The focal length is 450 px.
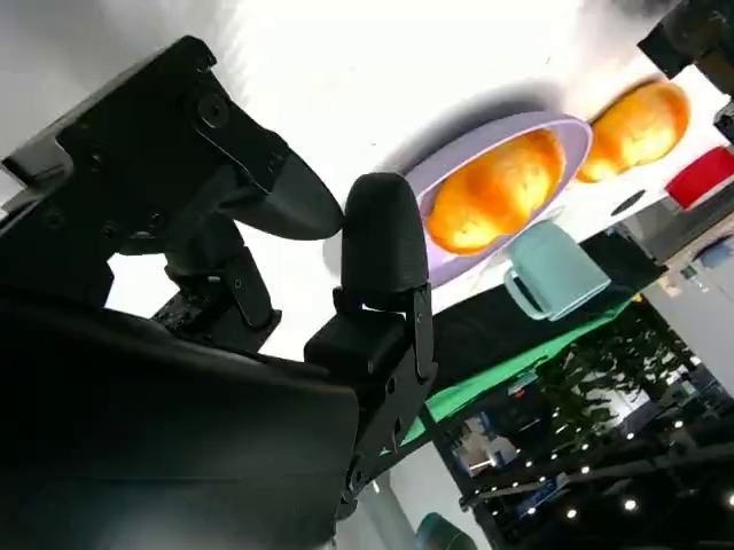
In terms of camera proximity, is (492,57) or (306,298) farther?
(306,298)

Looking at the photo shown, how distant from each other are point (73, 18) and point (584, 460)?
512.0 cm

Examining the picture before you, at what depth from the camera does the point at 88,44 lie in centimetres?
12.1

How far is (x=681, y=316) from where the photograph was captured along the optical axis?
255.1 cm

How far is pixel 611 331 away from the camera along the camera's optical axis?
3.996 m

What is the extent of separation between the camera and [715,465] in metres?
3.696

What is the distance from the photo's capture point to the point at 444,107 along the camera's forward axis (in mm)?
231

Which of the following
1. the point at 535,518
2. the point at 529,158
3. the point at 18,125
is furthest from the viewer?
the point at 535,518

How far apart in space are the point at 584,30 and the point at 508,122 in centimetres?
6.4

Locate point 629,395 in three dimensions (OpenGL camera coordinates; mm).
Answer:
(2285, -1023, -3893)

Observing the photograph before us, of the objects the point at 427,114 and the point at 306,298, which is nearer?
the point at 427,114

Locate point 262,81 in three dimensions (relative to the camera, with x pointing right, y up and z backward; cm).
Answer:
(-3.8, 7.1, -16.1)

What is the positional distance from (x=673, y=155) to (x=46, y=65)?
66.8 cm

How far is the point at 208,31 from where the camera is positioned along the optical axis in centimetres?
13.5

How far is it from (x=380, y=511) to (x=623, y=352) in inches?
120.73

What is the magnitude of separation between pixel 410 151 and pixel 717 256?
2532 millimetres

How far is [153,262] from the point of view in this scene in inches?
8.51

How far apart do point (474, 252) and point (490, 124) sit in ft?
0.310

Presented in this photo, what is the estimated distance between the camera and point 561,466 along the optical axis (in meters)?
4.539

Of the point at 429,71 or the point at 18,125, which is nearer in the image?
the point at 18,125

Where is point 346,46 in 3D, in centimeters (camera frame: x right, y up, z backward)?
(-0.8, 8.7, -16.7)

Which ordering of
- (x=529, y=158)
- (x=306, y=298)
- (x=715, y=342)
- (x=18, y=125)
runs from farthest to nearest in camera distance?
(x=715, y=342), (x=306, y=298), (x=529, y=158), (x=18, y=125)

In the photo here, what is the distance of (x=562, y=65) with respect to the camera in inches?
10.05
